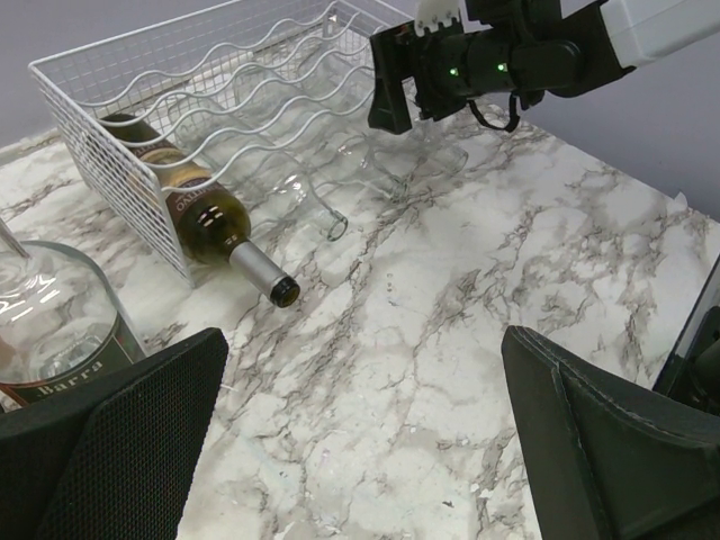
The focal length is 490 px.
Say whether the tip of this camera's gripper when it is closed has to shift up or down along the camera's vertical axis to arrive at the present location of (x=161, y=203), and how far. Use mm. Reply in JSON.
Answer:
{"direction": "up", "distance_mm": 74}

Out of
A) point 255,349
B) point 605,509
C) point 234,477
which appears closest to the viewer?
point 605,509

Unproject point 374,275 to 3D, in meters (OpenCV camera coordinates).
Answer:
(0.016, 0.006, 0.519)

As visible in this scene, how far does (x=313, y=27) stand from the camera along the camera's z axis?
0.845 metres

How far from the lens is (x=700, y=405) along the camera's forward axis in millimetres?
435

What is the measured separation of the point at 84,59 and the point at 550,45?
43.9 centimetres

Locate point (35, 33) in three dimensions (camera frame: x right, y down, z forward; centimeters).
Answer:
(-36.8, -26.9, 57.3)

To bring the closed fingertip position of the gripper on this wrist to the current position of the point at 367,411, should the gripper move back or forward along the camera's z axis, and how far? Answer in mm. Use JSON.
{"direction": "forward", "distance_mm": 276}

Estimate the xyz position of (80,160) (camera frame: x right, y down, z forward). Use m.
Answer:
(-0.291, -0.114, 0.523)

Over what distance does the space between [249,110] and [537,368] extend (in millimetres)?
645

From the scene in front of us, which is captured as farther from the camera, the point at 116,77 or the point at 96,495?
the point at 116,77

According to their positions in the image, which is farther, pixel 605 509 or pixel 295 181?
pixel 295 181

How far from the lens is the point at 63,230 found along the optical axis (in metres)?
0.531

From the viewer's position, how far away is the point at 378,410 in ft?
1.401

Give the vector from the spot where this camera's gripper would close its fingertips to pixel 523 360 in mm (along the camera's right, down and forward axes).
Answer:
(43, 4, -21)

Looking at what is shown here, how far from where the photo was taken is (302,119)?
67.5 centimetres

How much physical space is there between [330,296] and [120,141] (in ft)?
0.851

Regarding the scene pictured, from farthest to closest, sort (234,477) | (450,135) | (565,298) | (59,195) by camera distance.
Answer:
(450,135) > (59,195) > (565,298) > (234,477)

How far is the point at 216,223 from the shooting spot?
0.462 m

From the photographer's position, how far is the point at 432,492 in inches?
15.19

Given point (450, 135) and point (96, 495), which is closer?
point (96, 495)

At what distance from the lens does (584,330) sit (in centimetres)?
49.1

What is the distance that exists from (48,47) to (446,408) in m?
0.609

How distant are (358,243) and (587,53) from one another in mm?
288

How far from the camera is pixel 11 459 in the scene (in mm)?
66

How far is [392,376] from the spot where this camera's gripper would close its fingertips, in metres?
0.310

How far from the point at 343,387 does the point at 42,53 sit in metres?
0.530
